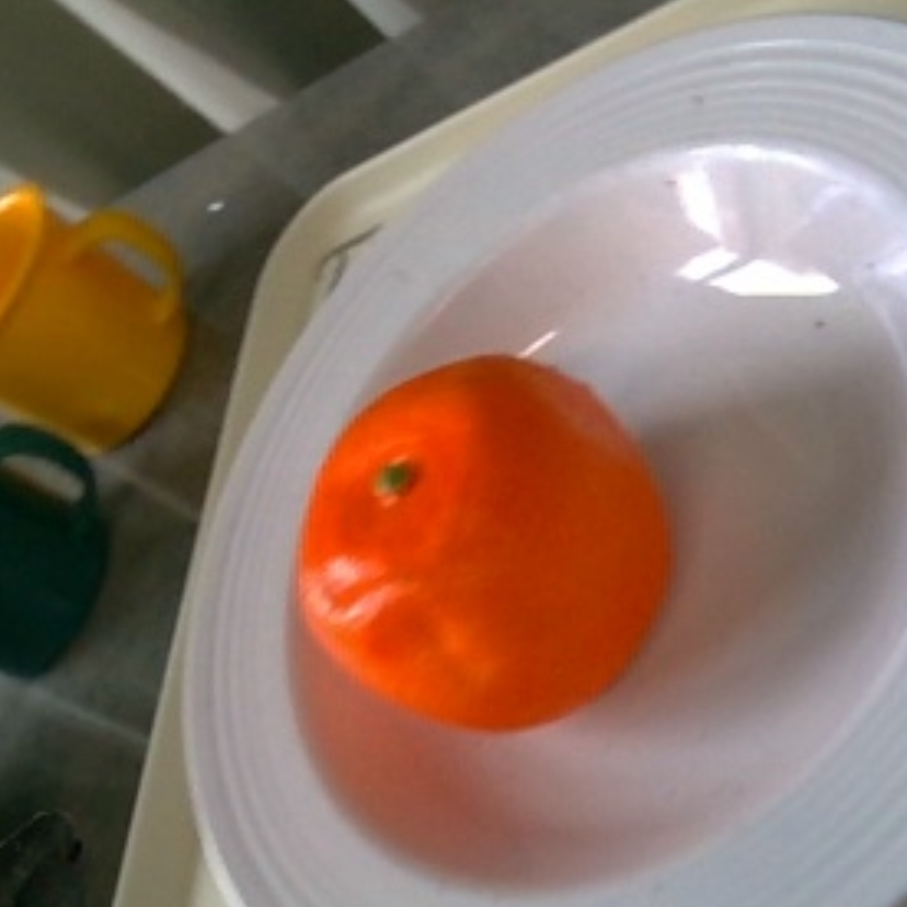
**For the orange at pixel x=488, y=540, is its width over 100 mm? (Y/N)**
N

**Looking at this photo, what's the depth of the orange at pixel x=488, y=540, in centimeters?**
23.5 cm

